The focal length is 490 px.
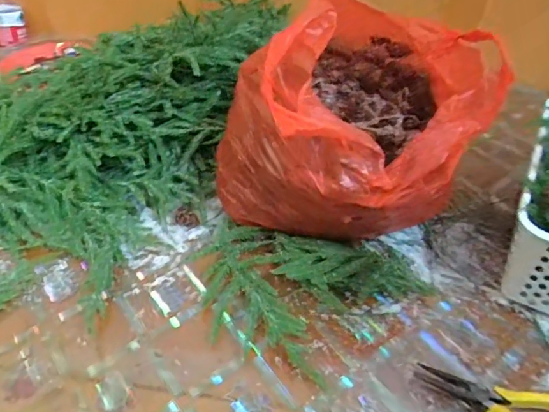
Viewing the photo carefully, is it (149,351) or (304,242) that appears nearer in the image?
(149,351)

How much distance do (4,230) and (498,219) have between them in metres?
0.636

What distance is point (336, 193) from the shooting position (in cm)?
47.8

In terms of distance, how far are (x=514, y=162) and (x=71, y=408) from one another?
71.0 cm

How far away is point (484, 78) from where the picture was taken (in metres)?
0.534

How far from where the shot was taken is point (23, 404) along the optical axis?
455 millimetres

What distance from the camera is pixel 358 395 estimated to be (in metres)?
0.473

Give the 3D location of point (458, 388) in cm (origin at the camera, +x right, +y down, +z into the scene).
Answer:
(17.4, 17.4, 47.5)

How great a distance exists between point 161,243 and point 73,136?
0.201 meters

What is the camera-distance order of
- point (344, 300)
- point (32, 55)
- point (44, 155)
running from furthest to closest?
point (32, 55) → point (44, 155) → point (344, 300)

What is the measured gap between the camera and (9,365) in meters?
0.483

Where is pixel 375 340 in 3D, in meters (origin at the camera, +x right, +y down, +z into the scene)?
(0.105, 0.141, 0.519)

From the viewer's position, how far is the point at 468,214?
2.197 feet

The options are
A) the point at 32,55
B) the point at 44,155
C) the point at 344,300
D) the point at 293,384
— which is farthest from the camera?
the point at 32,55

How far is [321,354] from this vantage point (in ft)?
1.657

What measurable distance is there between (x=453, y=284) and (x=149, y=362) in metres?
0.348

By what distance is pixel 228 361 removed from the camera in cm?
49.3

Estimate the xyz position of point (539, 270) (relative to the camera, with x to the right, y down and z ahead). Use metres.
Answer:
(0.266, 0.066, 0.511)

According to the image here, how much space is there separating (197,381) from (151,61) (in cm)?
47.3

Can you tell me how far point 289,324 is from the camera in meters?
0.525

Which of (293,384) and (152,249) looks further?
(152,249)

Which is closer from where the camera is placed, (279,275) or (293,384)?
(293,384)

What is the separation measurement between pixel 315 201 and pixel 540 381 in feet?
0.918
